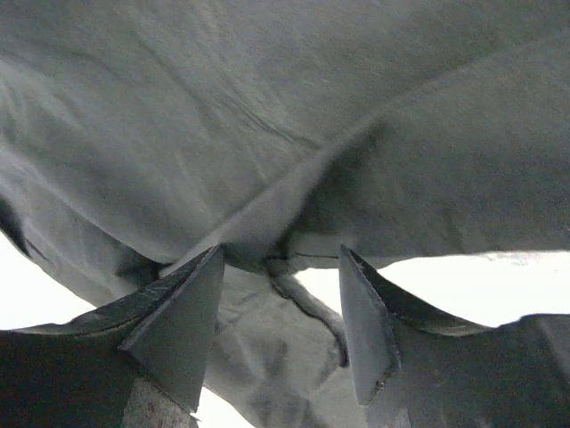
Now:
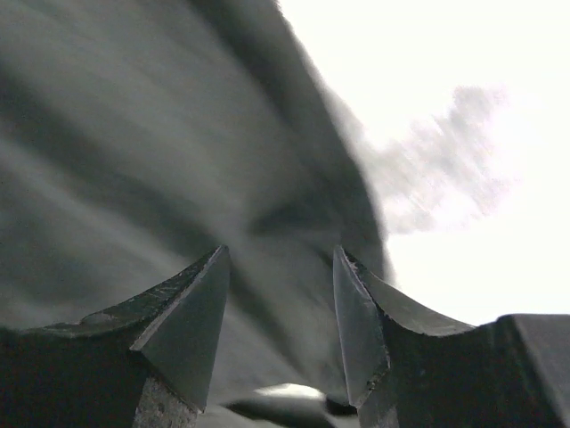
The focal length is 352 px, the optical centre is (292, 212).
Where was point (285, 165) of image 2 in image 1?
out of view
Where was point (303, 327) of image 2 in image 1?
out of view
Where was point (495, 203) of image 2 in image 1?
out of view
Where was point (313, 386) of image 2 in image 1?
out of view
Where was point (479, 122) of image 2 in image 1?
out of view
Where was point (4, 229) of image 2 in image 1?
[512, 152]
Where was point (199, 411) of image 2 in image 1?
on the gripper
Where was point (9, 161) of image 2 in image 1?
out of view
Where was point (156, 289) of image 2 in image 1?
on the gripper
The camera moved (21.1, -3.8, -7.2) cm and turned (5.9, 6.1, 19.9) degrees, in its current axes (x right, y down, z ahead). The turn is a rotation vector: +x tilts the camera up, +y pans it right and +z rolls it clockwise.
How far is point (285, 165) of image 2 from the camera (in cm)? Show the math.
Same point in image 1: out of view, so can't triangulate
Depth ≈ 15.1 cm
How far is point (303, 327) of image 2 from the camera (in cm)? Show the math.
Same point in image 1: out of view, so can't triangulate
Depth ≈ 19.2 cm
